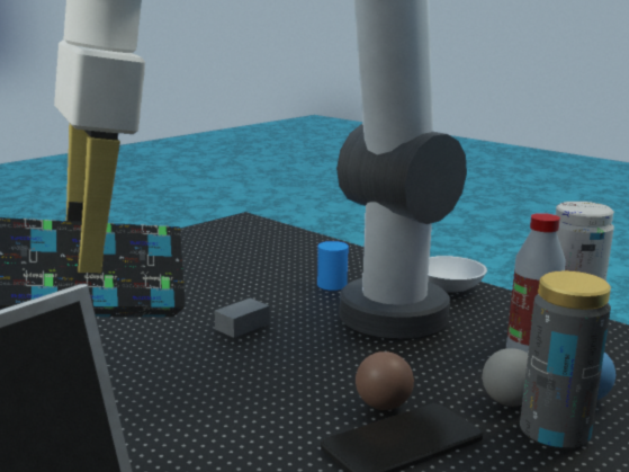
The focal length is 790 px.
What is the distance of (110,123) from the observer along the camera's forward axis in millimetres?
624

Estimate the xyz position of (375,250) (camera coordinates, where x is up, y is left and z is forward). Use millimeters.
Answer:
(-18, -72, 948)

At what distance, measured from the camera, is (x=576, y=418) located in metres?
0.71

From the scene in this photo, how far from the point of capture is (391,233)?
3.057 ft

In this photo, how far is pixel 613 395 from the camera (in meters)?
0.82

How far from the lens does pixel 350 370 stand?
86.6 centimetres

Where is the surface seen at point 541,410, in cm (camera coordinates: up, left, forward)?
(-15.6, -20.2, 71.6)

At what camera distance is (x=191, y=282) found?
3.663 ft

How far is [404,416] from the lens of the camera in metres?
0.76

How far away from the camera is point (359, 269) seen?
1176 millimetres

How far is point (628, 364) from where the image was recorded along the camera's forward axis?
2.931 ft
